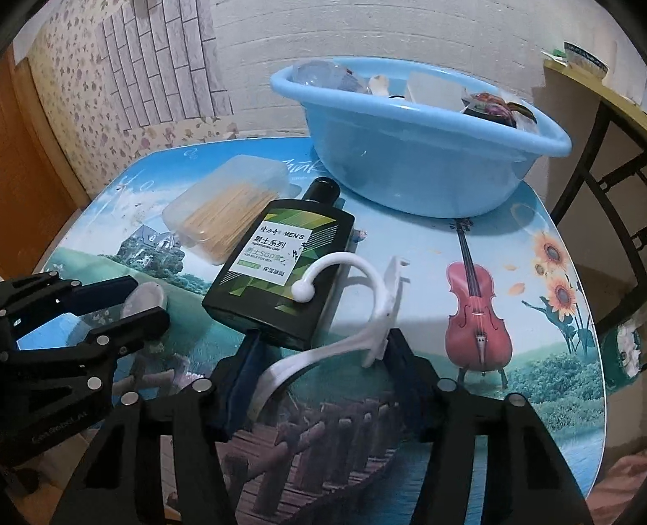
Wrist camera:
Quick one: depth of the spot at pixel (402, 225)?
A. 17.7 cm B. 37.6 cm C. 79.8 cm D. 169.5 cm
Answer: A
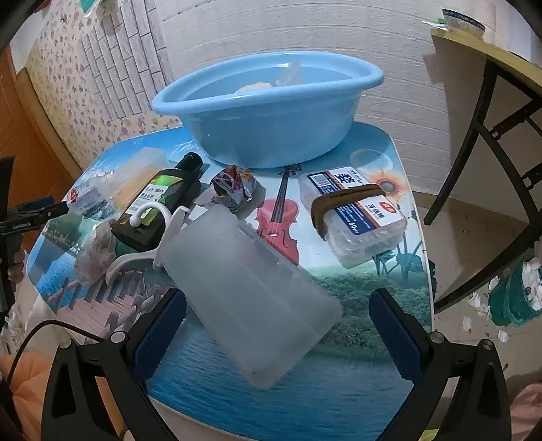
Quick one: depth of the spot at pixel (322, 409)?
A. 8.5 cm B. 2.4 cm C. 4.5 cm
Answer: A
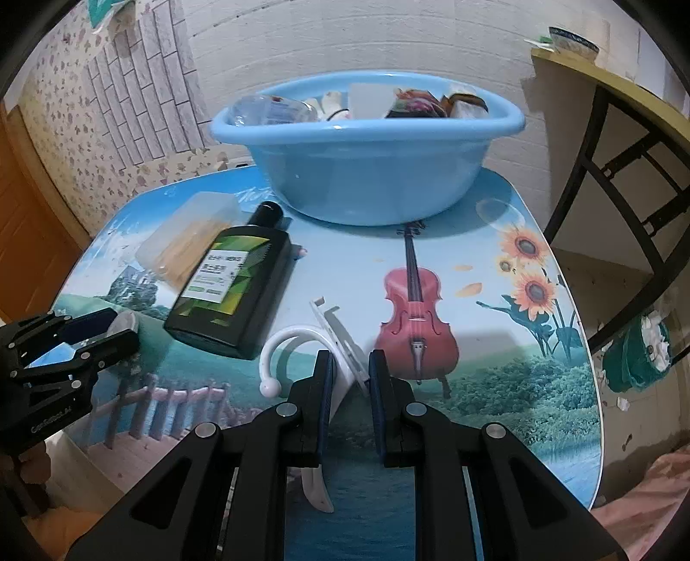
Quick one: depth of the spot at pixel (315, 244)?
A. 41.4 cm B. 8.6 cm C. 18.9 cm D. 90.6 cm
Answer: C
